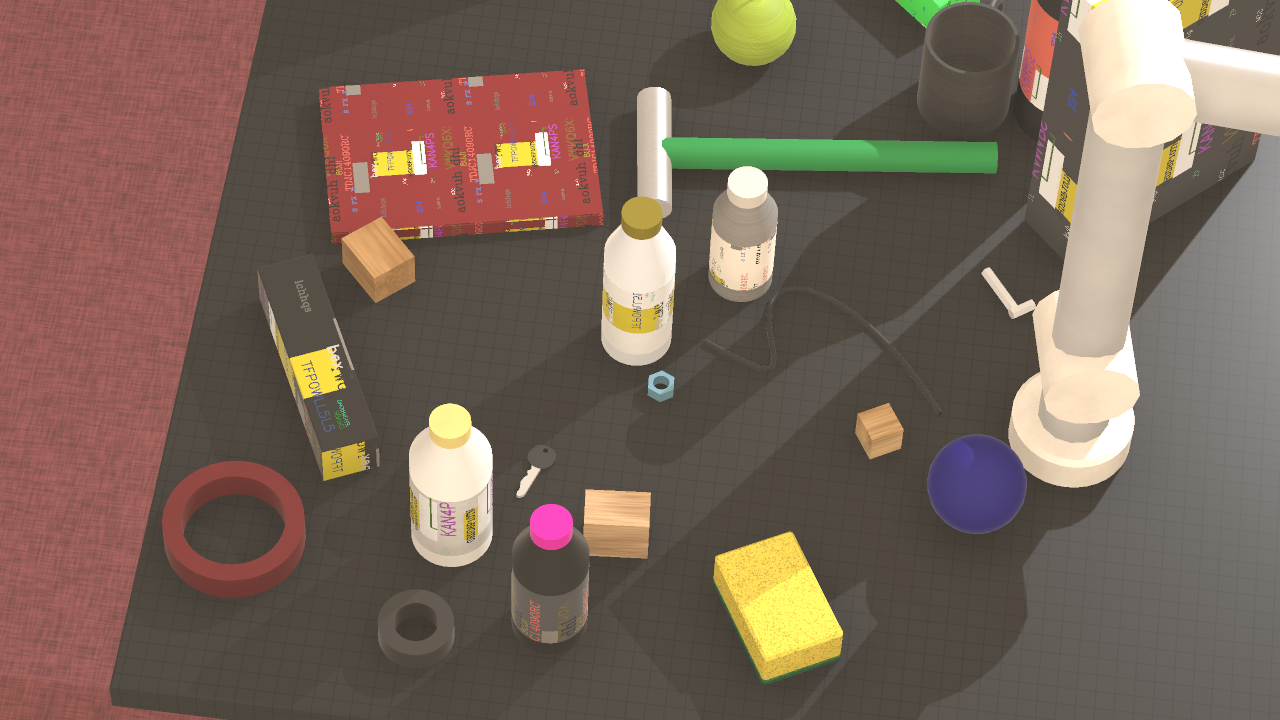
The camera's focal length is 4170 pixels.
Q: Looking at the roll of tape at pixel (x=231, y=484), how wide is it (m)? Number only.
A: 0.10
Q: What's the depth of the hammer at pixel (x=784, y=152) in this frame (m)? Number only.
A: 3.24
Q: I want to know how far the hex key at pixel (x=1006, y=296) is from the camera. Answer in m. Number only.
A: 3.19
